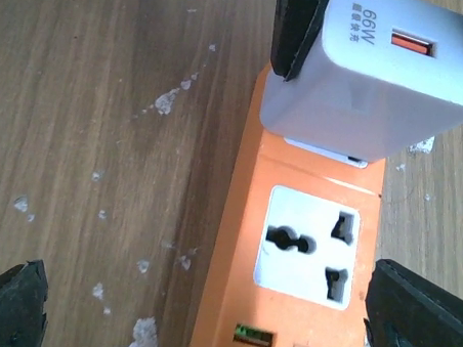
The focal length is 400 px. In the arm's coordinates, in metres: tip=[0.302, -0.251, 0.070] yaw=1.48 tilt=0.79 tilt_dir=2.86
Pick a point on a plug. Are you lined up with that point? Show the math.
Plug: at (401, 69)
Spot straight below the gripper: (175, 286)
Error right in the image ≈ 0.046 m
Error up in the image ≈ 0.051 m
Image right, in the arm's axes = (cos(yaw), sin(yaw)) = (cos(1.48), sin(1.48)) = (0.091, 0.996)
Image up, in the arm's axes = (-sin(yaw), cos(yaw)) = (-0.996, 0.091)
Move = error right · image right + error up · image up = 0.046 · (0.091, 0.996) + 0.051 · (-0.996, 0.091) = (-0.047, 0.050) m
New position = tip + move = (0.302, -0.251) + (-0.047, 0.050) = (0.255, -0.201) m
Length of the move = √((-0.047)² + 0.050²) = 0.069 m
Lined up (within 0.02 m)? 0.069 ≥ 0.02, so no
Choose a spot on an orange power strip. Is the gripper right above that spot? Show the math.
Orange power strip: at (263, 334)
Spot straight below the gripper: (175, 286)
Error right in the image ≈ 0.024 m
Error up in the image ≈ -0.014 m
Image right, in the arm's axes = (cos(yaw), sin(yaw)) = (cos(1.48), sin(1.48)) = (0.091, 0.996)
Image up, in the arm's axes = (-sin(yaw), cos(yaw)) = (-0.996, 0.091)
Move = error right · image right + error up · image up = 0.024 · (0.091, 0.996) + (-0.014) · (-0.996, 0.091) = (0.016, 0.023) m
New position = tip + move = (0.302, -0.251) + (0.016, 0.023) = (0.318, -0.228) m
Length of the move = √(0.016² + 0.023²) = 0.028 m
Lined up (within 0.02 m)? 0.028 ≥ 0.02, so no
